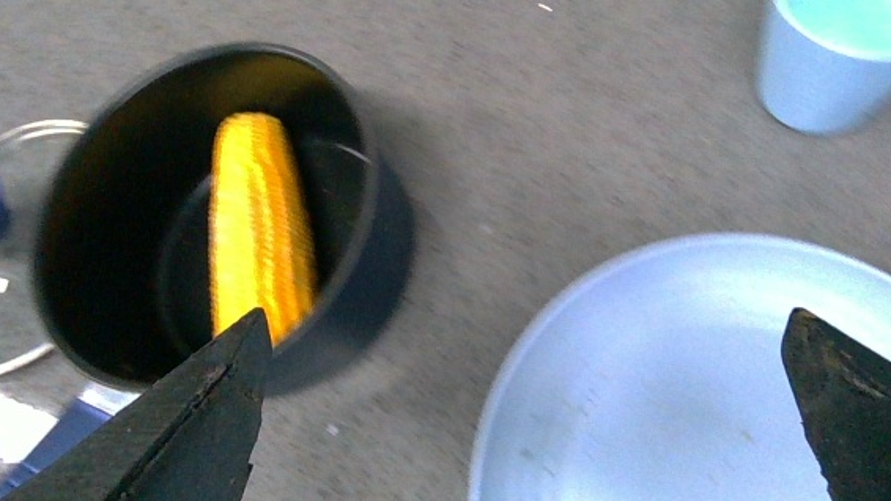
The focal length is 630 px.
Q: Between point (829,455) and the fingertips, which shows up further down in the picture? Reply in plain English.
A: In the picture, point (829,455) appears further down.
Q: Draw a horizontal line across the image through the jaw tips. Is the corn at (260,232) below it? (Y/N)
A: N.
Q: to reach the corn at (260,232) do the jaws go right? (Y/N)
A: N
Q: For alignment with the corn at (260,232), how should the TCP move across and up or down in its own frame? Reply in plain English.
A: To line the gripper up with the corn at (260,232) in its own frame, it should move 108 mm to the left and 105 mm down.
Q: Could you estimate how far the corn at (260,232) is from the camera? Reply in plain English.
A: The z-distance from the camera to the corn at (260,232) is 309 mm.
